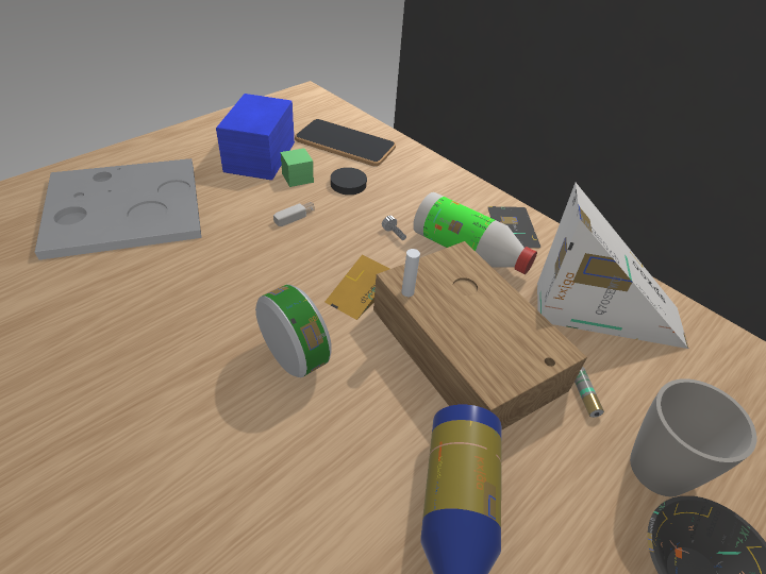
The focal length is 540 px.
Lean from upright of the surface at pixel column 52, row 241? 90 deg
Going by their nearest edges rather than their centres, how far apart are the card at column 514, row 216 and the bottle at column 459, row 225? 0.017 metres
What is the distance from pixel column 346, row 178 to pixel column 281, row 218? 0.126 metres
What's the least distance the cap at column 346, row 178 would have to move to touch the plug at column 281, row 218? 0.051 metres
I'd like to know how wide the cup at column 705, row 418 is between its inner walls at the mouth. 0.067 metres
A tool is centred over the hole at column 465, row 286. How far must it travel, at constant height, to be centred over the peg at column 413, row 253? 0.061 metres
